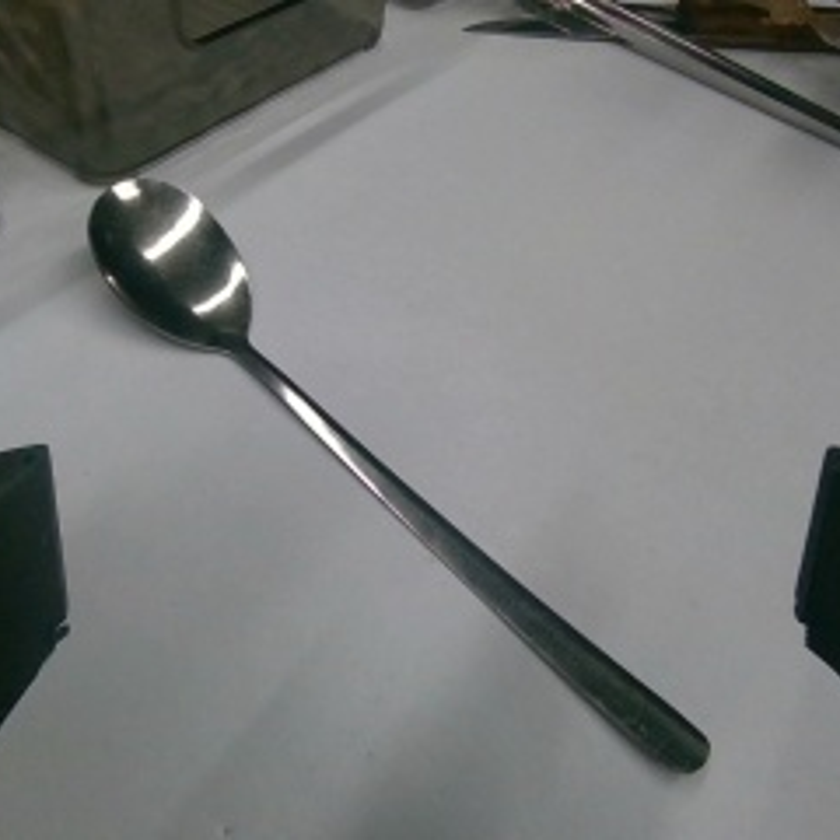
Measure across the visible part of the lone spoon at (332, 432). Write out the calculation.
True size: about 17.4 cm
Edges: (104, 189), (619, 737)
Apparent size = sqrt((619 - 104)^2 + (737 - 189)^2) = 752 px
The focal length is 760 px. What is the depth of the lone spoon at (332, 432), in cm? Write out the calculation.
Depth = focal length * true size / apparent size = 760 * 17.4 / 752 = 17.6 cm
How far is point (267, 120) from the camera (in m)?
0.26
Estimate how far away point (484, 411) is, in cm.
19.1
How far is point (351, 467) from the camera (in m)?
0.17
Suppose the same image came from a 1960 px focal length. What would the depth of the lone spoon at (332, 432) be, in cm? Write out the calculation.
Depth = focal length * true size / apparent size = 1960 * 17.4 / 752 = 45.4 cm
